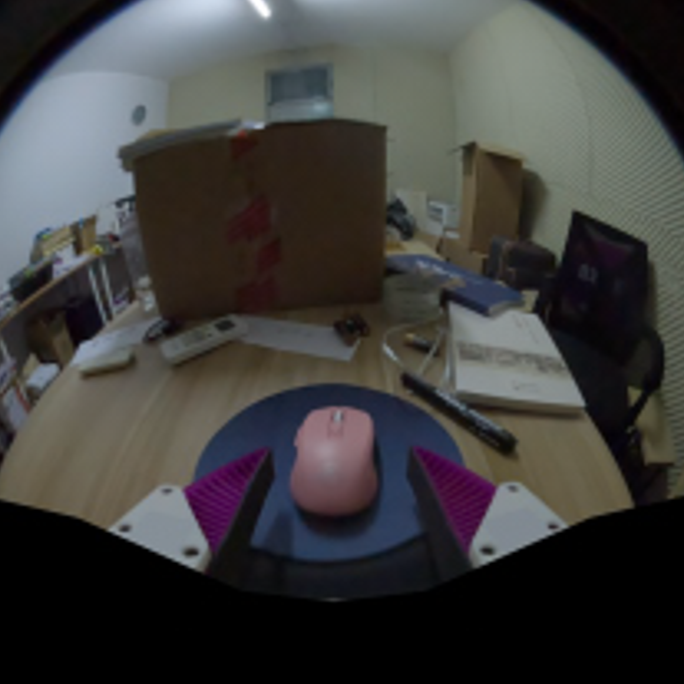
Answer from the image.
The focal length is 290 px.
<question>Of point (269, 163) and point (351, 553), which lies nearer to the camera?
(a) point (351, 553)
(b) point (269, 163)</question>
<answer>a</answer>
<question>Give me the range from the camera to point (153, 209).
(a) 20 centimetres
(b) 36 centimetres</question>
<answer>b</answer>
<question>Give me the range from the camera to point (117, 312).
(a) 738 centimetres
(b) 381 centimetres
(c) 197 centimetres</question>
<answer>c</answer>
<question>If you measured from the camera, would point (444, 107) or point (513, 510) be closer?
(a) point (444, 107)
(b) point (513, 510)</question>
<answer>b</answer>
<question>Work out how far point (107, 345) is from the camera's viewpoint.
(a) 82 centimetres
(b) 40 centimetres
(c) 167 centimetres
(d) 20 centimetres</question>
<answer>b</answer>
